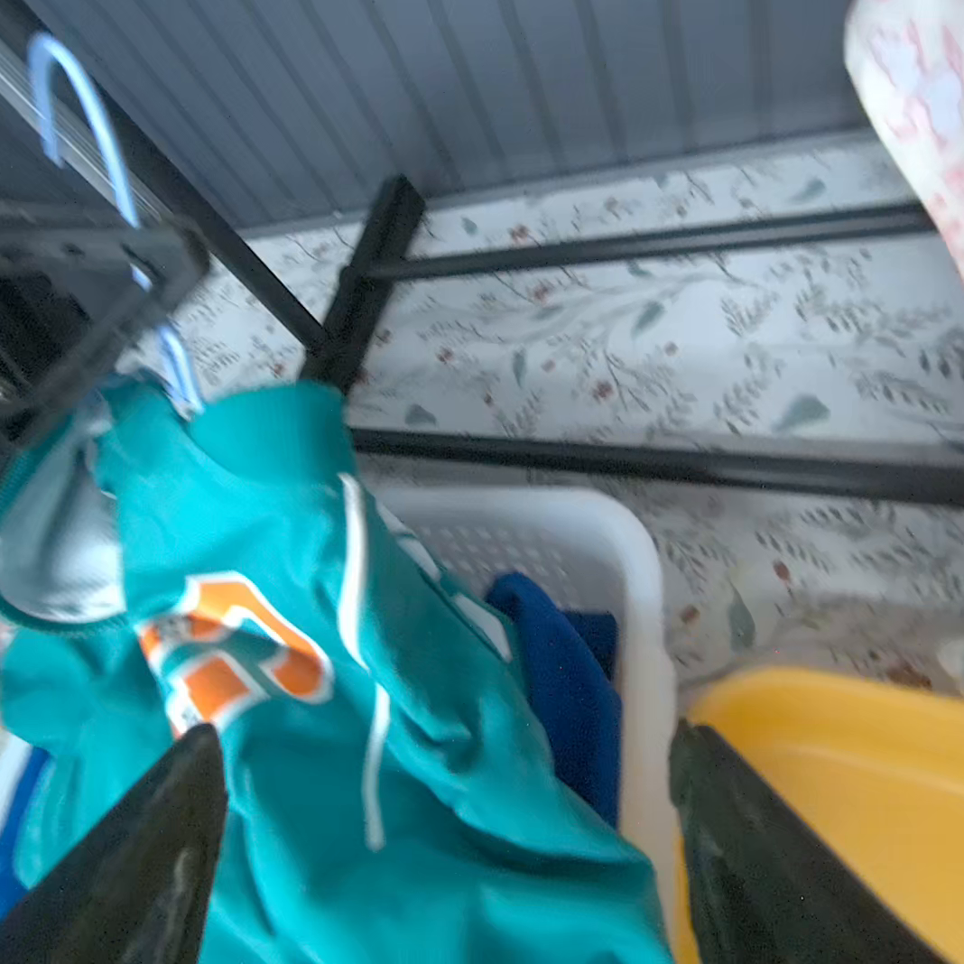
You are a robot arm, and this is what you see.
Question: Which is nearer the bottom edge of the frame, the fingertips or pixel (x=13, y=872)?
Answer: pixel (x=13, y=872)

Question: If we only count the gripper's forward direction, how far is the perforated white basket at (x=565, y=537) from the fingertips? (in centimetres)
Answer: 15.6 centimetres

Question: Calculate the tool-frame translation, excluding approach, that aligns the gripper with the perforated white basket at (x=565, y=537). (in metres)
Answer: right: 0.046 metres and down: 0.079 metres

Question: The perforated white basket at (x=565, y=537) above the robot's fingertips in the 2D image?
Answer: yes

